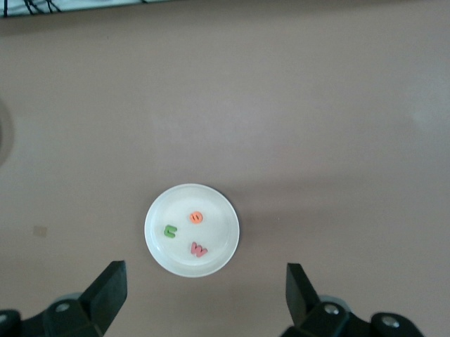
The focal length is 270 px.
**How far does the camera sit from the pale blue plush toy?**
I can't answer that: there isn't a pale blue plush toy in the photo.

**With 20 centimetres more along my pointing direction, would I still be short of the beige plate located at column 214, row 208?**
Yes

